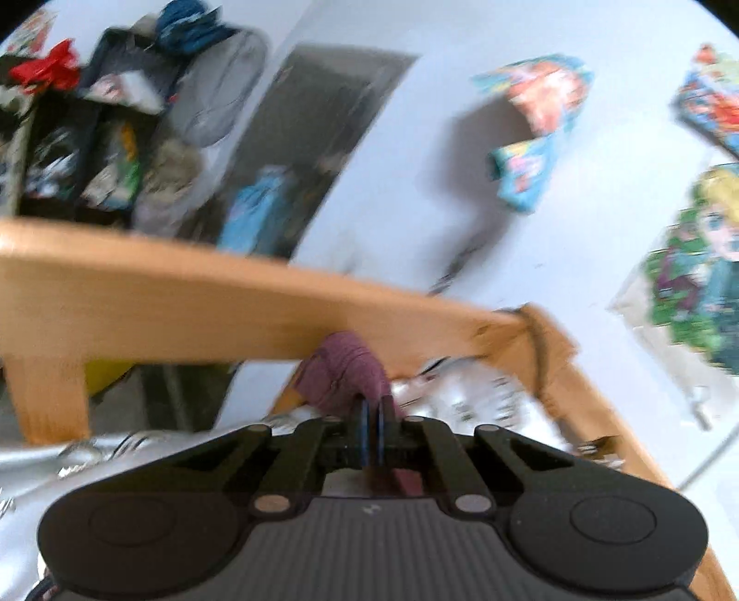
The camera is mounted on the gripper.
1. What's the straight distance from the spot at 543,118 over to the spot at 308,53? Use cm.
95.8cm
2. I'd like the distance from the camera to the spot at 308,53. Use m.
0.897m
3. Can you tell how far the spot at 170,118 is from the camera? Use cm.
112.8cm
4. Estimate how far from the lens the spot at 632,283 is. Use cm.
37.1cm
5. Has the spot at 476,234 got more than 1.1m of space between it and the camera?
No
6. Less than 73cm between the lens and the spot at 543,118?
Yes
